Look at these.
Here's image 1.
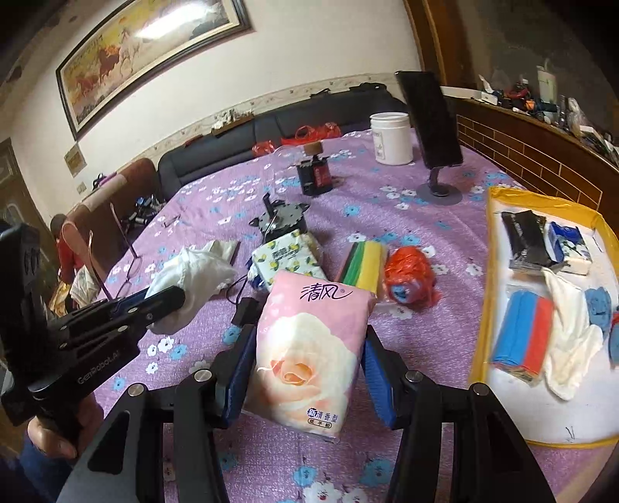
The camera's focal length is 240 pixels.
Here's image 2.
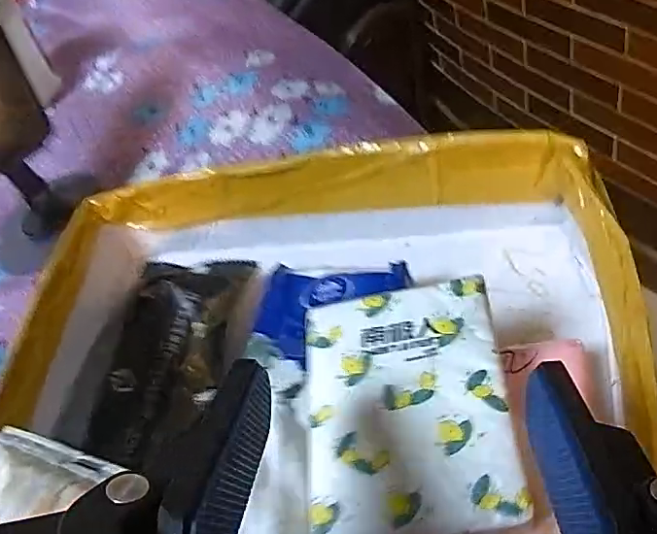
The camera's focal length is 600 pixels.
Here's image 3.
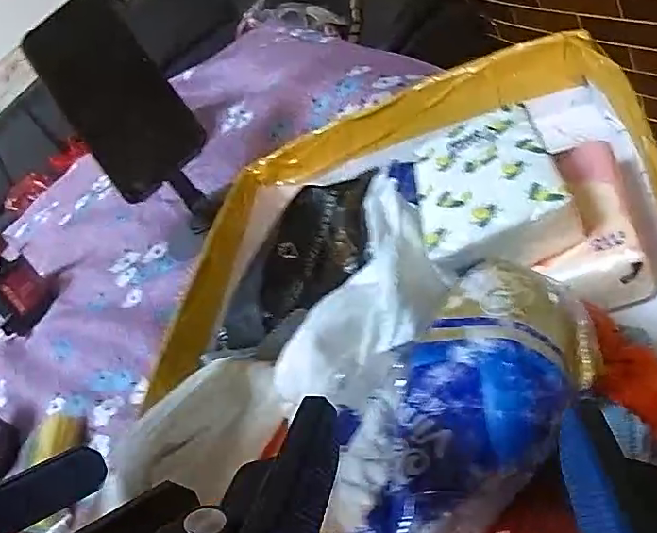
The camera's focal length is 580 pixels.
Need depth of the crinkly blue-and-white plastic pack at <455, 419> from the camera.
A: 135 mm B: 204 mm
A
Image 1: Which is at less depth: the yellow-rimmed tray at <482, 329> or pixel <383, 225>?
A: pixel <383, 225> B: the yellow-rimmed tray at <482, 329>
B
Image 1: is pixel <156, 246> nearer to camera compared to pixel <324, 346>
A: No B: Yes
A
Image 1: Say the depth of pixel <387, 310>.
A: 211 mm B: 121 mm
A
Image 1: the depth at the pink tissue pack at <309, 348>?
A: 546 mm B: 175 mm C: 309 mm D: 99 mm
D
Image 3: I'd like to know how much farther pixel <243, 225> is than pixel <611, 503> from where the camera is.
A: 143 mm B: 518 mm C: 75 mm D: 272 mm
D
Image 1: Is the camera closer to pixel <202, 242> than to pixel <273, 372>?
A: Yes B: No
B
